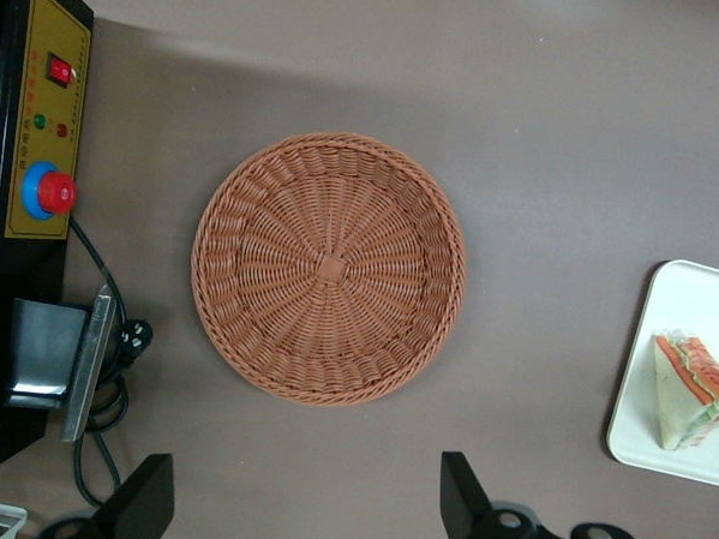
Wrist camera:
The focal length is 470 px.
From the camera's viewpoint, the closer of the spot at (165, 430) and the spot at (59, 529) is the spot at (59, 529).
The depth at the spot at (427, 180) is 49.8 cm.
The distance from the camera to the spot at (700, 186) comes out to 56.5 cm.
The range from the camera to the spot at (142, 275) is 54.5 cm.
